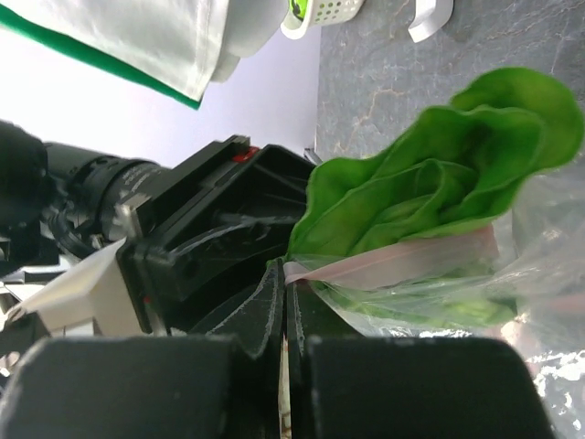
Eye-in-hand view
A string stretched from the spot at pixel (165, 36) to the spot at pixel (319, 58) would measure 506 millimeters.
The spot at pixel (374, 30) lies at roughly 474 millimeters from the camera.
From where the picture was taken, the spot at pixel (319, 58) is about 708 millimeters away.
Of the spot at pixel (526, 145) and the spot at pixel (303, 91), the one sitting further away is the spot at pixel (303, 91).
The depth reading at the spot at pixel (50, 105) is 702 millimeters.
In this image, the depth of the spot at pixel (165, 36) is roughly 263 millimeters.
